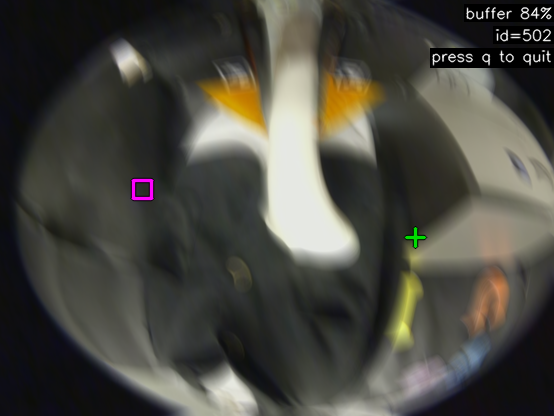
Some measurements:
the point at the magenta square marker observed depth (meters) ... 0.46
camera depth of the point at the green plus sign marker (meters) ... 0.20
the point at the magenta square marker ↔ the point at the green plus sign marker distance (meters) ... 0.67
